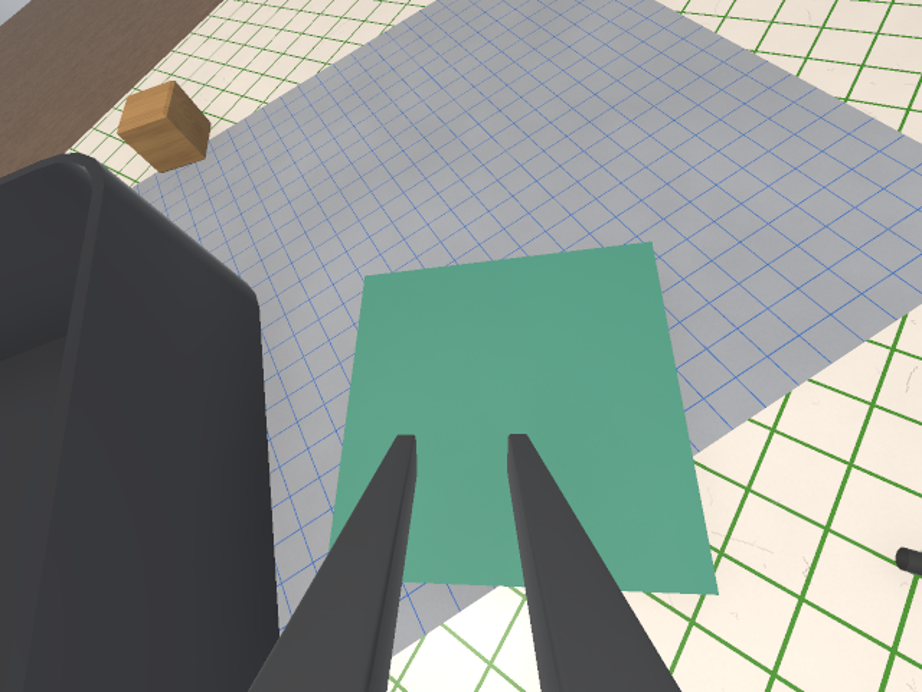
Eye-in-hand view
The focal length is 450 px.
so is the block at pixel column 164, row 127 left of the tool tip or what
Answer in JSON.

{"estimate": true}

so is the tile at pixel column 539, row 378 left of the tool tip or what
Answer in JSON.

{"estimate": false}

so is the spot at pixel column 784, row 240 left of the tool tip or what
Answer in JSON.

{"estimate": false}

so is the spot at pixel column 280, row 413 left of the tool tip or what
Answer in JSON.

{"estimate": true}

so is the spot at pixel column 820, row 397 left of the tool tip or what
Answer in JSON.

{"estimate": false}

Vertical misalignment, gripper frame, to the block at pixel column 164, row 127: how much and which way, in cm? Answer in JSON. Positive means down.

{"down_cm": -9.3}

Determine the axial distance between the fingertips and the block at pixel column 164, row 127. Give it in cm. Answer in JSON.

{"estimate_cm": 15.4}

